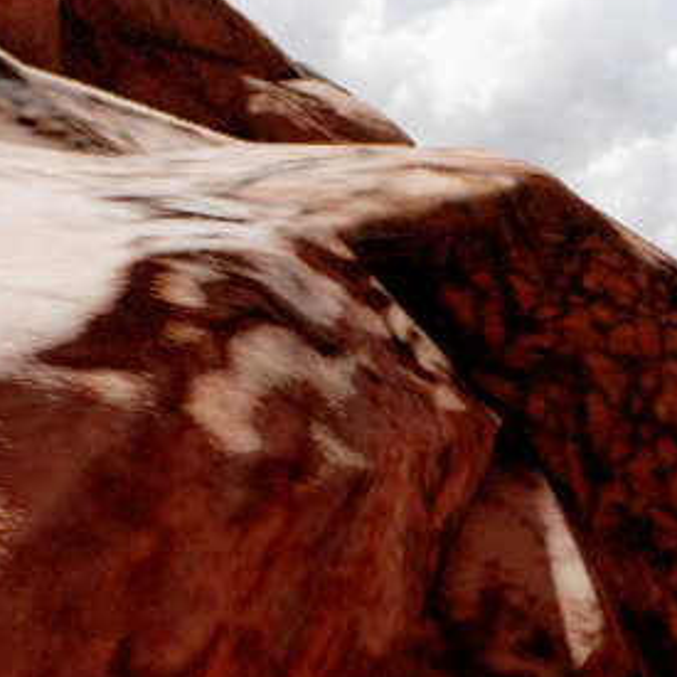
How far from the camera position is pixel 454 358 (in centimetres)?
576

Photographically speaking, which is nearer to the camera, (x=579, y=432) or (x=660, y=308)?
(x=579, y=432)

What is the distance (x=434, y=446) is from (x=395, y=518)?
22.4 inches

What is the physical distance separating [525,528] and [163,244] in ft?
9.04

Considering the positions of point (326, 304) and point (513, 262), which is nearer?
point (326, 304)

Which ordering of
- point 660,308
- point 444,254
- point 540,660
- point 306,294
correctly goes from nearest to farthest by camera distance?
point 540,660 → point 306,294 → point 444,254 → point 660,308

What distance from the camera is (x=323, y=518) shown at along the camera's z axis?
319cm

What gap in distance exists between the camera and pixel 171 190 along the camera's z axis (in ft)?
23.1

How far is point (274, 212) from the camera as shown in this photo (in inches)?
255

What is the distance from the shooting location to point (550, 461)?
5612 mm

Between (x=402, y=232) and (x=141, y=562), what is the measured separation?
4.60m

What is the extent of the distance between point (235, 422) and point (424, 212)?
4078 mm

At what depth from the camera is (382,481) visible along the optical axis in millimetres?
3675

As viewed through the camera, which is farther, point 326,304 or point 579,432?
point 579,432

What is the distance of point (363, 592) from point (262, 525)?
0.94 metres

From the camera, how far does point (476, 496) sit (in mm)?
4906

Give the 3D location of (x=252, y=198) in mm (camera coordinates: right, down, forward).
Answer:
(-733, -1257, 7076)

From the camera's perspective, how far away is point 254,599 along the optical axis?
279 centimetres

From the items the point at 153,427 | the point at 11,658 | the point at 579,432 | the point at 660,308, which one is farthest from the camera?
the point at 660,308

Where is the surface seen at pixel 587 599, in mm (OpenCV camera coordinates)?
(1398, 1446, 4313)

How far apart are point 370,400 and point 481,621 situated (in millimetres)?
1300

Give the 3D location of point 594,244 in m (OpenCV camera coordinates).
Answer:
(2.46, -0.89, 7.29)

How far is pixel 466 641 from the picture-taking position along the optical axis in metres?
4.01
